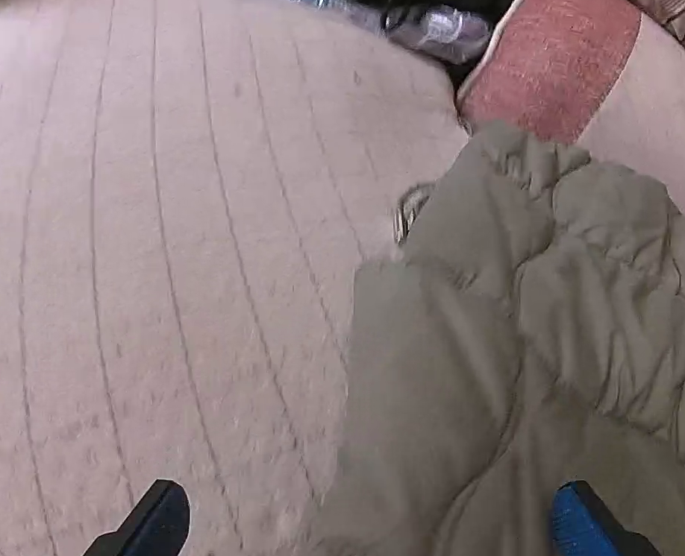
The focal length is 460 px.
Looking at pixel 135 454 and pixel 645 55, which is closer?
pixel 135 454

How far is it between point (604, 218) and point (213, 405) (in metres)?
0.191

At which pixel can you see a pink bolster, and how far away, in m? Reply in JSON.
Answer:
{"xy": [553, 50], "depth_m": 0.351}

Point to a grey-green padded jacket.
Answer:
(560, 414)

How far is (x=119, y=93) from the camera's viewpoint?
24.1cm

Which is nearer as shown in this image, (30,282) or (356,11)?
(30,282)

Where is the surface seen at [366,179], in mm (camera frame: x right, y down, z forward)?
(14, -60, 276)

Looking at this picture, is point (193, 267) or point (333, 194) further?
point (333, 194)

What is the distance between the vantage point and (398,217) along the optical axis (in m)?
0.266

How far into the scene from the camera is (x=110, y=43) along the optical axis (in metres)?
0.264

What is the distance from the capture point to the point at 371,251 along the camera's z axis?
0.802 feet

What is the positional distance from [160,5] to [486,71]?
298 mm

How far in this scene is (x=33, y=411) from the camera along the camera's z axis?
0.450ft

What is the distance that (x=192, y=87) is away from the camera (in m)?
0.264

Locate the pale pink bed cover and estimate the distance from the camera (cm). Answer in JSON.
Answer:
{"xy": [75, 244], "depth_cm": 18.1}

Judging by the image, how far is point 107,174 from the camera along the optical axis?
208mm

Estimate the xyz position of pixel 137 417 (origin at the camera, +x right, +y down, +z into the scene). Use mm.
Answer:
(-77, 49, 152)

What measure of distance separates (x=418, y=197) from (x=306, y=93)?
0.107 meters

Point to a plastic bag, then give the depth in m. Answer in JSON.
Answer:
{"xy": [442, 31], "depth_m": 0.395}

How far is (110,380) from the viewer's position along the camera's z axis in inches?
6.14

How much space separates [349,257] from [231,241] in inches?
2.38
